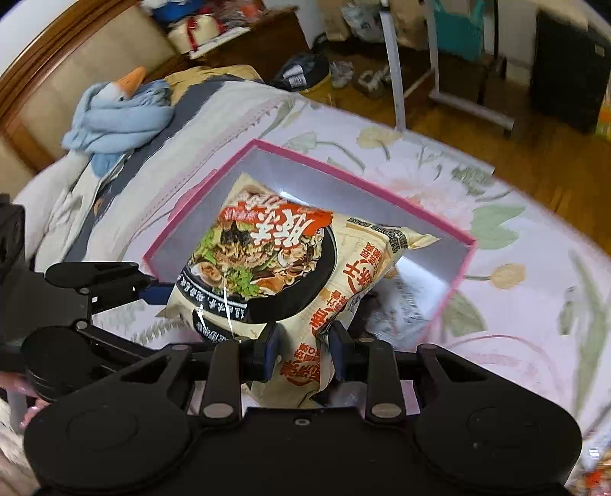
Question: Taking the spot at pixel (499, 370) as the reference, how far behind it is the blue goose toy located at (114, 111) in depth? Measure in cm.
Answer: Roughly 37.4 centimetres.

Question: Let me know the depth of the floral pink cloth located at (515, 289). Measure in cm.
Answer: Roughly 22.5 centimetres.

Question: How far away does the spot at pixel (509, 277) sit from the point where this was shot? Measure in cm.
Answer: Roughly 23.2 centimetres.

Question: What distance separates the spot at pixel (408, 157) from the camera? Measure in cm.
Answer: Roughly 34.8 centimetres.

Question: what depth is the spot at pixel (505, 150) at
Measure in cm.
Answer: Roughly 77.8 centimetres.

